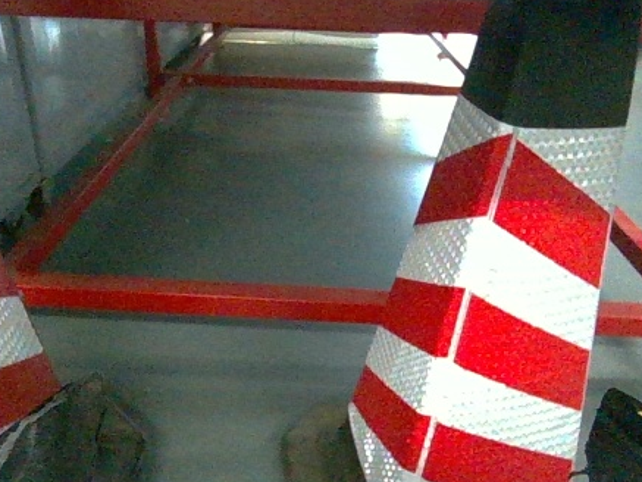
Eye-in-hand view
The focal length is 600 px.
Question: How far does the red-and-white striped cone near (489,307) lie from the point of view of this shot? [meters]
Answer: around 0.492 m

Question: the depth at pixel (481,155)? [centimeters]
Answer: around 47.1 cm

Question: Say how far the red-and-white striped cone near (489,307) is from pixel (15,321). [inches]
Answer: around 17.1 in

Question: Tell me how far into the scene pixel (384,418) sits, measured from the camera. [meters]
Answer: around 0.617 m

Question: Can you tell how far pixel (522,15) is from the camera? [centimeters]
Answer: around 43.2 cm

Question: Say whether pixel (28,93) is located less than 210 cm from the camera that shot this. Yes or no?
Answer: yes

